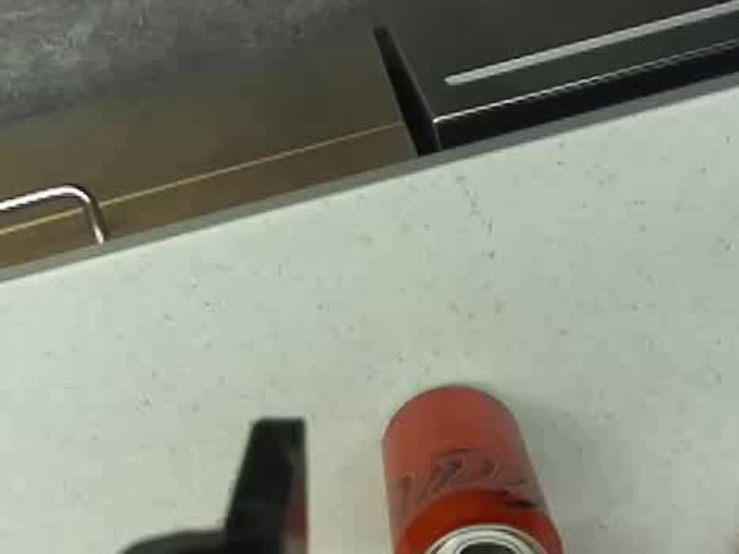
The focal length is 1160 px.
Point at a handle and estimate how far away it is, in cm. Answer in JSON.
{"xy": [32, 200], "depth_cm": 66.0}
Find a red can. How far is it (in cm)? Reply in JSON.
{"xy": [467, 513], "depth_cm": 44.2}
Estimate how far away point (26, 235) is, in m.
0.642
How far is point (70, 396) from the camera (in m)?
0.539
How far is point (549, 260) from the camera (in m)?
0.526
